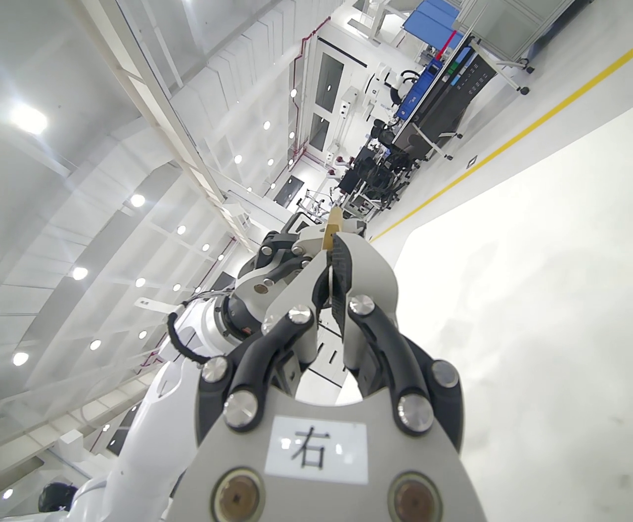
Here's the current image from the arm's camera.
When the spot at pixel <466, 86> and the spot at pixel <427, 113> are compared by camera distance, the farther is the spot at pixel <427, 113>.
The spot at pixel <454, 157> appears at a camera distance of 270 centimeters.
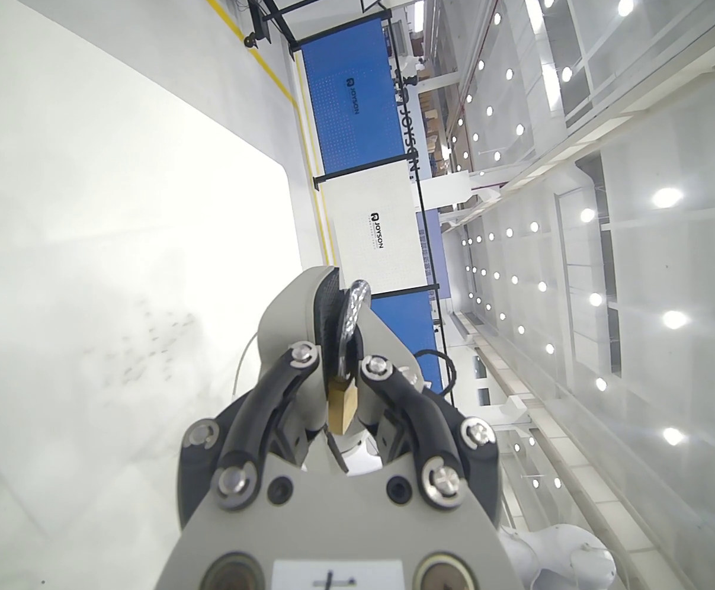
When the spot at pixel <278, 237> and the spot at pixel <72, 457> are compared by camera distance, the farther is the spot at pixel <278, 237>.
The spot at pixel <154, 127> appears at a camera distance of 31 centimeters.
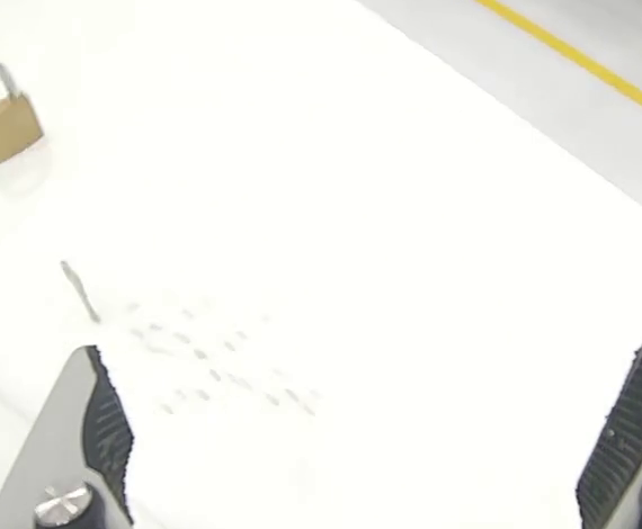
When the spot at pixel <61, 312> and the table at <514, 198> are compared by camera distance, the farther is the table at <514, 198>.
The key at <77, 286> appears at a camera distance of 30 centimeters.
